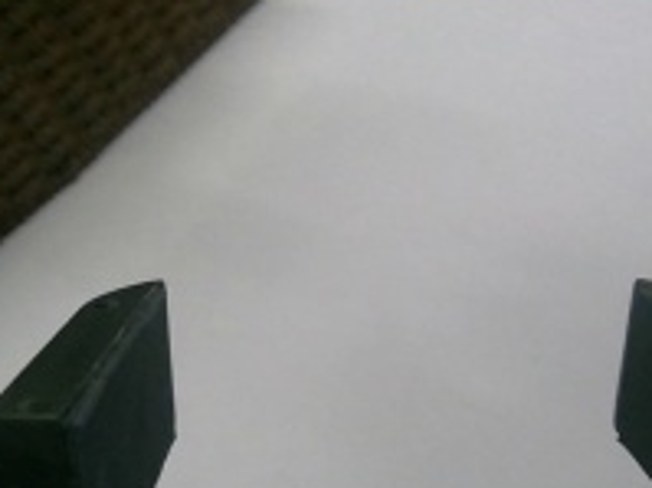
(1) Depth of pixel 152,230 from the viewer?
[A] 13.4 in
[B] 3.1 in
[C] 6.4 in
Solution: [A] 13.4 in
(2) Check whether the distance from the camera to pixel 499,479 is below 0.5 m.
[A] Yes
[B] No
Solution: [A] Yes
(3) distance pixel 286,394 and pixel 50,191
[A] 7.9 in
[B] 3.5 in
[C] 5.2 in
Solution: [A] 7.9 in
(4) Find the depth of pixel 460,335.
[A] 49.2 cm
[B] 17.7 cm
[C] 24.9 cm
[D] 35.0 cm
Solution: [C] 24.9 cm
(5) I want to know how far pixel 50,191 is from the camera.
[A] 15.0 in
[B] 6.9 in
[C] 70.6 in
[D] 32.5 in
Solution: [A] 15.0 in
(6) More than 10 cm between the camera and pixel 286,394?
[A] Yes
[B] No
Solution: [A] Yes
